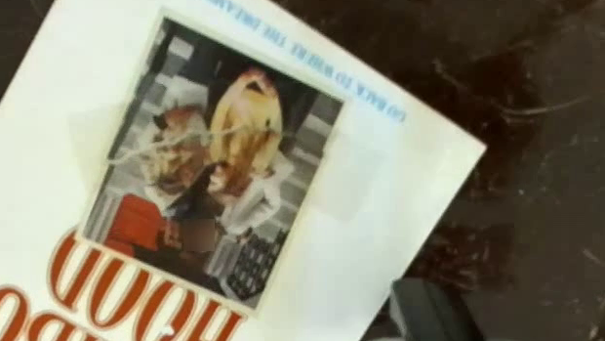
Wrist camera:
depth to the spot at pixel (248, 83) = 7.0 inches
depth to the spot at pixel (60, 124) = 7.0 inches
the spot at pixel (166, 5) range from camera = 6.9 inches
